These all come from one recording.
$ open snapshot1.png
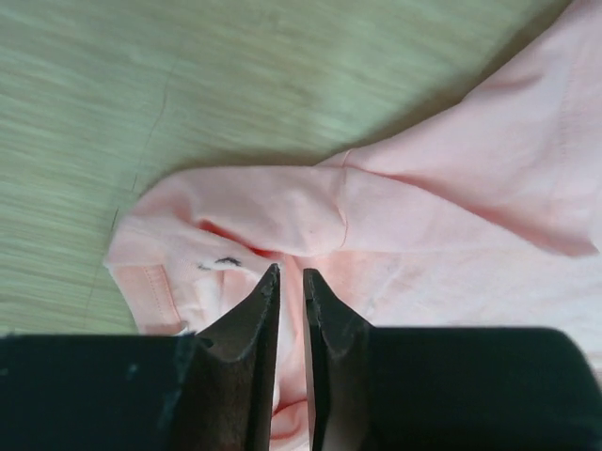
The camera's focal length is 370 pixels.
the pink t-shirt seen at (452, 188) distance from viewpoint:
21.8 centimetres.
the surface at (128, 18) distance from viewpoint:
16.6 centimetres.
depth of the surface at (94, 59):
17.3 centimetres.
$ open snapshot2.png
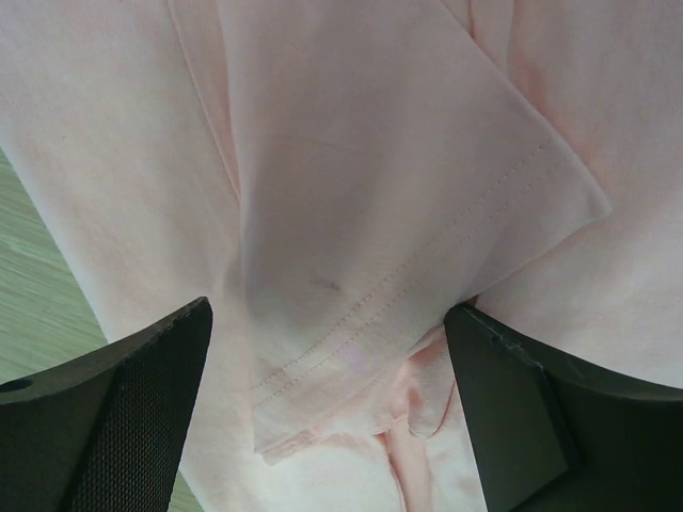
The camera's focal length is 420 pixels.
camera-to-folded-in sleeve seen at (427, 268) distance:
13.4 centimetres.
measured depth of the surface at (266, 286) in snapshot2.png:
14.9 centimetres.
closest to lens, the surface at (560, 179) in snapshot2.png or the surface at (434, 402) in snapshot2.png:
The surface at (560, 179) in snapshot2.png.
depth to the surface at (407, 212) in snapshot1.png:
21.4 centimetres.
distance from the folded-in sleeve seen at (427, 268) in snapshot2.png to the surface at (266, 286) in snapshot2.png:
5.6 centimetres.
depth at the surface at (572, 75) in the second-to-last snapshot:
19.0 centimetres.
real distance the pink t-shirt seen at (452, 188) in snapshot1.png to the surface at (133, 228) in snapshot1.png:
18.2 centimetres.
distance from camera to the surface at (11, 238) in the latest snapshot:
16.5 centimetres.
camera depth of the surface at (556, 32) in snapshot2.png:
10.7 centimetres.
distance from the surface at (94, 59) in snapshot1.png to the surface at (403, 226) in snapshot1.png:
18.2 centimetres.
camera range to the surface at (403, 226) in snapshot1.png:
21.7 centimetres.
